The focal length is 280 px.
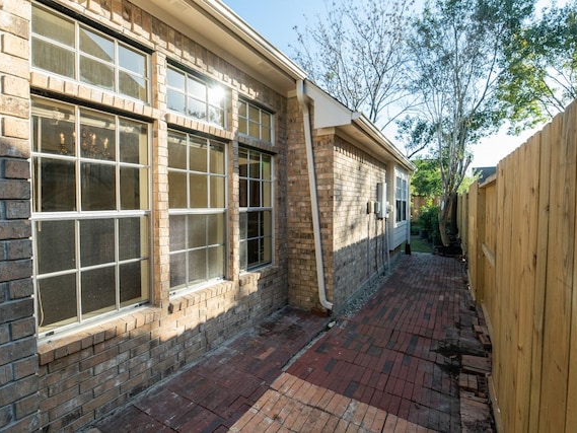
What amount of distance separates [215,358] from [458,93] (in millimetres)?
11751

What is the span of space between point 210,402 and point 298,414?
0.87 m

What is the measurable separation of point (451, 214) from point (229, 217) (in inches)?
457

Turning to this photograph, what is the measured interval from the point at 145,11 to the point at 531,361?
13.6 ft

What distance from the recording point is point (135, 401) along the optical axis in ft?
9.09

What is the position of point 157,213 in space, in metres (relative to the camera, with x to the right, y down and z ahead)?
(-1.38, -0.03, 2.99)

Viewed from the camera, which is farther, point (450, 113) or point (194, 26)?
point (450, 113)

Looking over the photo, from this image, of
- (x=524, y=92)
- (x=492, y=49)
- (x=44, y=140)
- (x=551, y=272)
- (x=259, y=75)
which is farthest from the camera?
(x=524, y=92)

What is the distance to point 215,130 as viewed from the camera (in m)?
3.68

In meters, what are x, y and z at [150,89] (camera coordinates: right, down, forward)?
(-1.47, -1.35, 3.00)

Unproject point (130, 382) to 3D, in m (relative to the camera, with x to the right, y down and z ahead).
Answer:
(-1.56, 1.63, 2.78)

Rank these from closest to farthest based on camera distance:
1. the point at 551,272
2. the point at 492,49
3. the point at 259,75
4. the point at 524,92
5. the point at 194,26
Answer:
the point at 551,272
the point at 194,26
the point at 259,75
the point at 492,49
the point at 524,92

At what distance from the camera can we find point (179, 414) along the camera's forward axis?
8.59 ft

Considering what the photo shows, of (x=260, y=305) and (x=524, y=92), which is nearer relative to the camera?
(x=260, y=305)

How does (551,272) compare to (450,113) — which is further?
(450,113)

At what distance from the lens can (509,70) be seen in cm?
1051

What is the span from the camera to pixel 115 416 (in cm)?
259

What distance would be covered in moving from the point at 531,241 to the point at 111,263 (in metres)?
3.24

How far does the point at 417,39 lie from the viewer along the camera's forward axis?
10.9 meters

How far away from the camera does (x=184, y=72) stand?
340 centimetres

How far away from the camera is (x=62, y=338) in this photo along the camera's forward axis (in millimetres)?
2323

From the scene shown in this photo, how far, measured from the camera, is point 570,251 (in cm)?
100

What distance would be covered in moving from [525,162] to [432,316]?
3.87 metres
